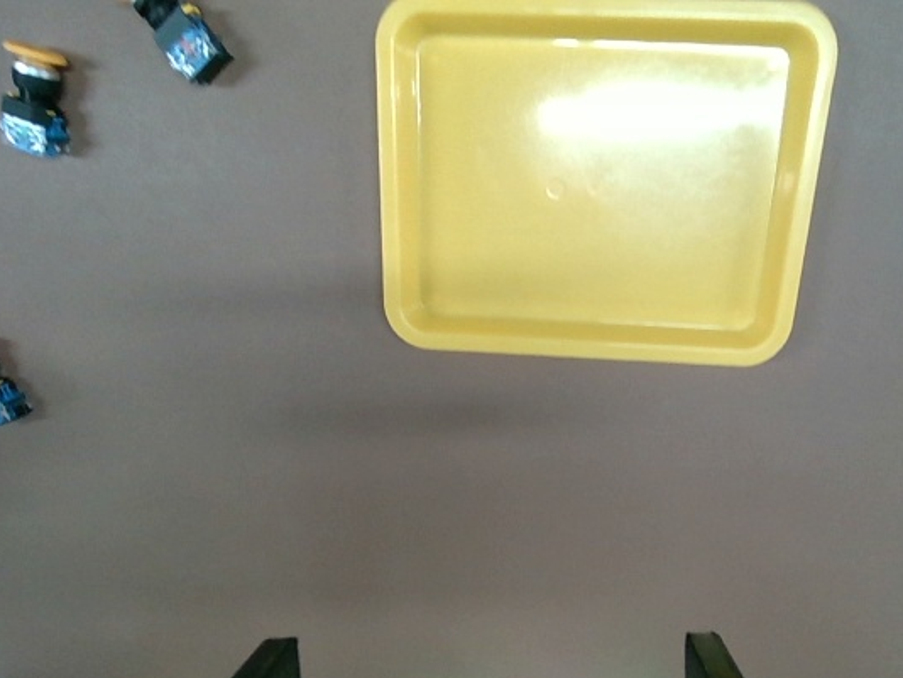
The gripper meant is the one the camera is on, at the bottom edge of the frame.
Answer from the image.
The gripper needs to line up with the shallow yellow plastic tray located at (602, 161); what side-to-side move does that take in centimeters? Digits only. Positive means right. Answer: +6.7
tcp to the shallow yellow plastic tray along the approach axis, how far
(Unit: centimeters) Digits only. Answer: 38.0
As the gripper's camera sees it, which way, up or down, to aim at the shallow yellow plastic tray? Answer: up
